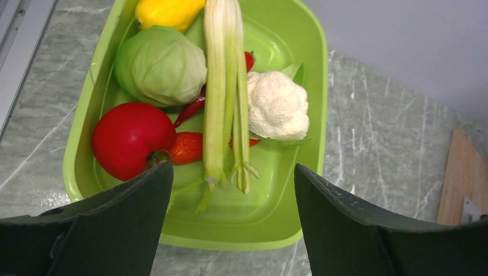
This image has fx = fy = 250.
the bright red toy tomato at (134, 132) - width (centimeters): 7.7
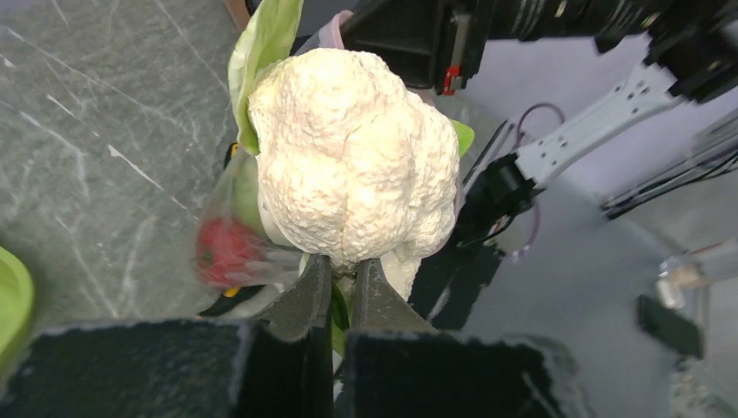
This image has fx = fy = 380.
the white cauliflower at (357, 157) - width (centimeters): 8.9
